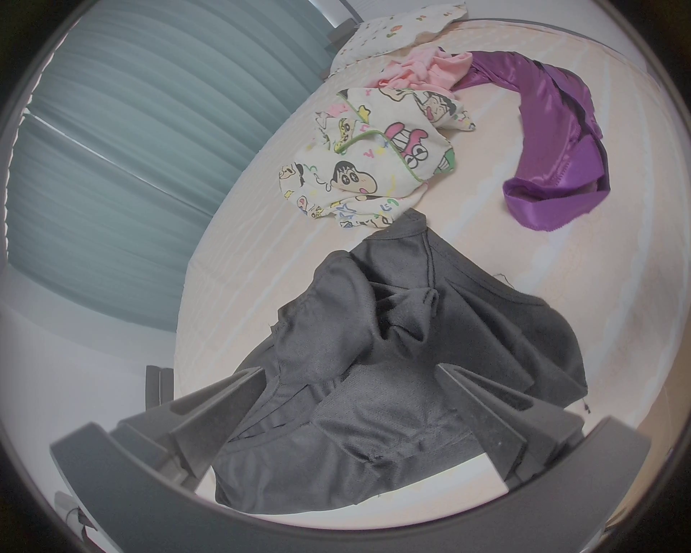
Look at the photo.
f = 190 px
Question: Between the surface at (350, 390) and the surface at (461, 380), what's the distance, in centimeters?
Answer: Estimated: 11.0 cm.

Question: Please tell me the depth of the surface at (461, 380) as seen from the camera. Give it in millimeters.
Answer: The depth is 67 mm.

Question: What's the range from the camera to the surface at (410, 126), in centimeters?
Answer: 12.6 cm, roughly.

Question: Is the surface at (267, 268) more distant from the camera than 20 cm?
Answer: Yes

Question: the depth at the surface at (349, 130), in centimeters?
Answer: Maybe 16.4 cm.

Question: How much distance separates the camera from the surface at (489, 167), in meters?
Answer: The camera is 0.142 m from the surface at (489, 167).

